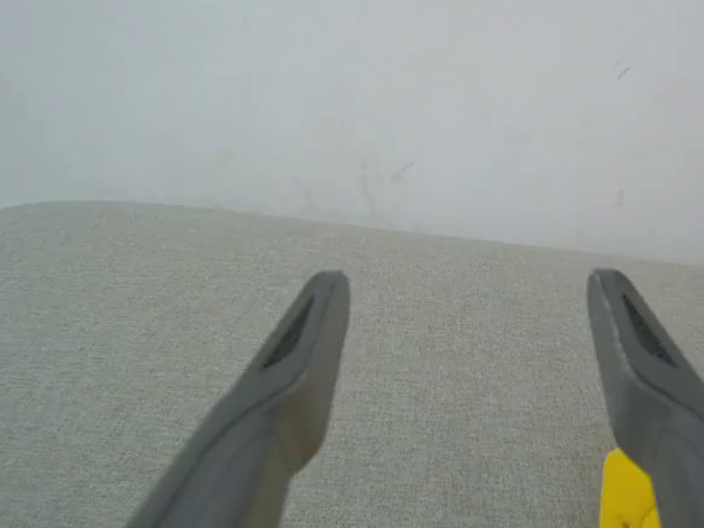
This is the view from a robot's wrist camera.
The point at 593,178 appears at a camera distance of 56.7 centimetres.
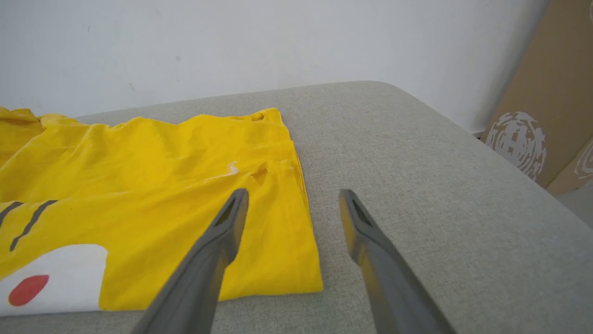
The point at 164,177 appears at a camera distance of 21.4 centimetres.
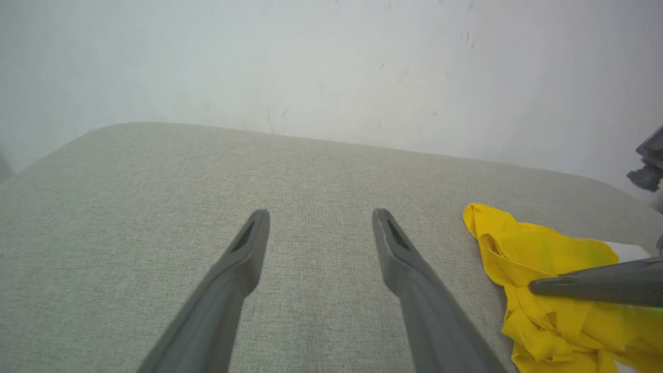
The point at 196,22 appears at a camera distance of 50.1 centimetres.
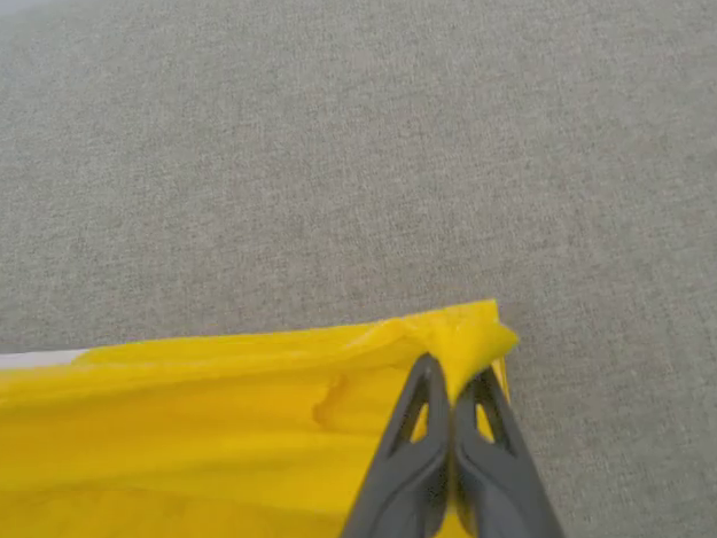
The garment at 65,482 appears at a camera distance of 20.2 centimetres.
